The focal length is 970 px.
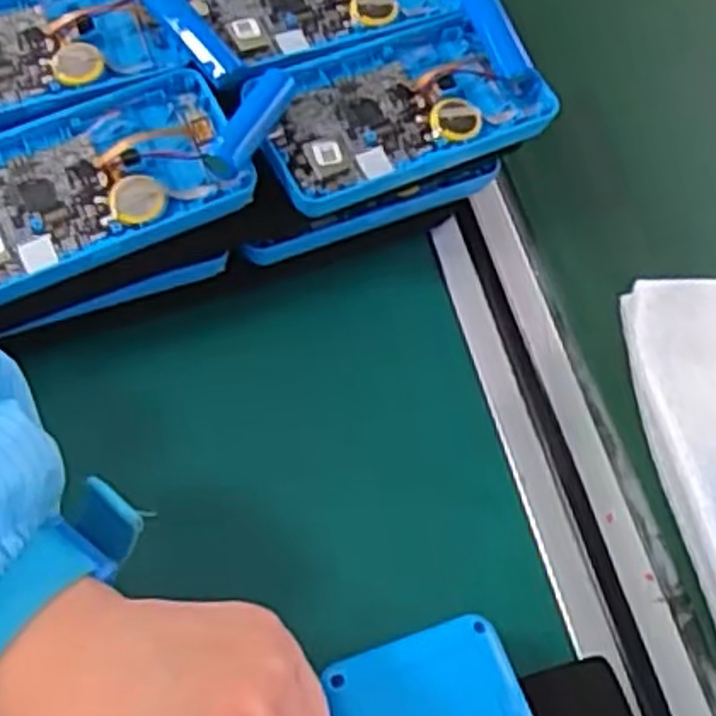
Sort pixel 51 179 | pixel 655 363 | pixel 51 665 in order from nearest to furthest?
pixel 51 665
pixel 51 179
pixel 655 363

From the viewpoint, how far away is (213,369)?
383mm

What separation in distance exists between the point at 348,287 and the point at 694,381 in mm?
141

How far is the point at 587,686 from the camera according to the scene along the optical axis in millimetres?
345

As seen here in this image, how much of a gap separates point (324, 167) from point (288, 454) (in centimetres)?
11.1

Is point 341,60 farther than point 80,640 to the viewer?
Yes

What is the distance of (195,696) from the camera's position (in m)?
0.24

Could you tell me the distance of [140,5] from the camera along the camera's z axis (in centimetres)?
37.6

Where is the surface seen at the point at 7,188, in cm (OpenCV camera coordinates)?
(-12.9, -6.2, 34.3)

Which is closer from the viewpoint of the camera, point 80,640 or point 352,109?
point 80,640

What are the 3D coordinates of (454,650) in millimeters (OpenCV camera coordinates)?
(30, 93, 323)

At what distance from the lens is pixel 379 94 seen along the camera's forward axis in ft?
1.26

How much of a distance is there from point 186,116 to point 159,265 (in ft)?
0.20

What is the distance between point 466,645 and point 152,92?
23.0cm

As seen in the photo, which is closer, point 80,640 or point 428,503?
point 80,640

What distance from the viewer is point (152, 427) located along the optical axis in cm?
36.4

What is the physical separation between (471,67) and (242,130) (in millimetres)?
107

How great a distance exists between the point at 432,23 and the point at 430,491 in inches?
7.76

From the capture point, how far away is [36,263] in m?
0.34

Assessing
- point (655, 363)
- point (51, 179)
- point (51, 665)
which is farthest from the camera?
point (655, 363)

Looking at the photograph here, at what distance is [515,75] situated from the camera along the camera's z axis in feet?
1.29

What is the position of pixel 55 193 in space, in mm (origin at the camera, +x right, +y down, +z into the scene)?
(-112, -60, 346)

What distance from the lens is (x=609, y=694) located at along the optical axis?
34.5cm
